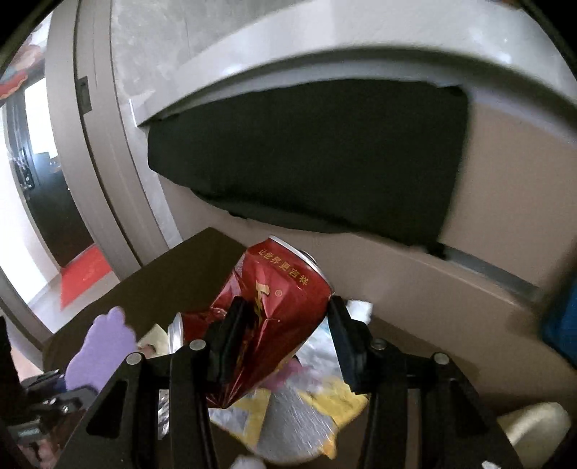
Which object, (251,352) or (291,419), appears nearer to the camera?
(251,352)

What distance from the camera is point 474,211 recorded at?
0.421 feet

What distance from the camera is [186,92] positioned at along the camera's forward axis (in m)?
0.257

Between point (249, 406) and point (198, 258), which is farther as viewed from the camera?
point (198, 258)

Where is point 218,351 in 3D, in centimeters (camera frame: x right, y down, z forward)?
(-2.4, 3.7, 6.9)

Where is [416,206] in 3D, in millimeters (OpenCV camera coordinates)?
(104, -30, 155)

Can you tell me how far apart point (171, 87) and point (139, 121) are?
0.318 m

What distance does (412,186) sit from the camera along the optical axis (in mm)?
148

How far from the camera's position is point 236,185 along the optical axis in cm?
29.0

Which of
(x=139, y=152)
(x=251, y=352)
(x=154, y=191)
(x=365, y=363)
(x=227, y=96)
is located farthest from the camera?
(x=154, y=191)

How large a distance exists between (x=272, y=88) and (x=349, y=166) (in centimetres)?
11.6

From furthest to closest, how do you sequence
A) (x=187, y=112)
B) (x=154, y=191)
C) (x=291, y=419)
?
(x=154, y=191) > (x=187, y=112) > (x=291, y=419)

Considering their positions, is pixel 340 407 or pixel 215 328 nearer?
pixel 215 328

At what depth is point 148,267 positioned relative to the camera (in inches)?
15.64

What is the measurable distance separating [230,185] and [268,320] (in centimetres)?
24.9

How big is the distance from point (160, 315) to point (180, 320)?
0.253 m

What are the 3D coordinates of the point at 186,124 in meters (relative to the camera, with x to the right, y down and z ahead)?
(-0.174, -0.208, 0.315)

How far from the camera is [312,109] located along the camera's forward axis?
16.9 cm

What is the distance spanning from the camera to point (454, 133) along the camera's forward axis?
0.106m

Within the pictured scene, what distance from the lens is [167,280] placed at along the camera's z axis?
1.196ft

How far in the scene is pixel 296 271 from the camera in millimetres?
101

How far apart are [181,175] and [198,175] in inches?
2.88

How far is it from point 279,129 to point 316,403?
26.4 centimetres
